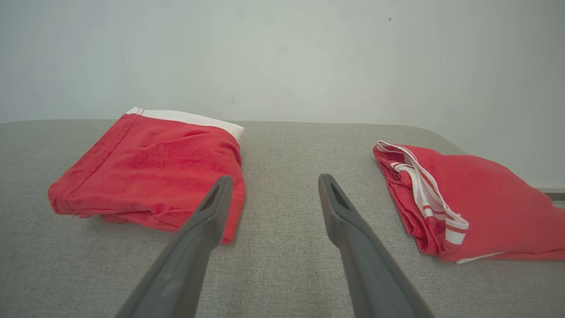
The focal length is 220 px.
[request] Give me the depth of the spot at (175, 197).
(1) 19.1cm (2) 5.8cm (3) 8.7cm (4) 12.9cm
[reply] 1
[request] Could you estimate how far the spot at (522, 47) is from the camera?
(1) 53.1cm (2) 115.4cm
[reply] 1
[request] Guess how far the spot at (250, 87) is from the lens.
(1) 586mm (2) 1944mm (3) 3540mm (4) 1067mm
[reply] 1
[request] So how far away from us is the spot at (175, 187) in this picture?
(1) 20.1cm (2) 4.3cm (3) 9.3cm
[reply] 1
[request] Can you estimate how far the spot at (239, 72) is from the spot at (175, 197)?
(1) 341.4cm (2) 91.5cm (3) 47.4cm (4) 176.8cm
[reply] 3
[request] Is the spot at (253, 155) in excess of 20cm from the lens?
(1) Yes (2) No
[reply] 1
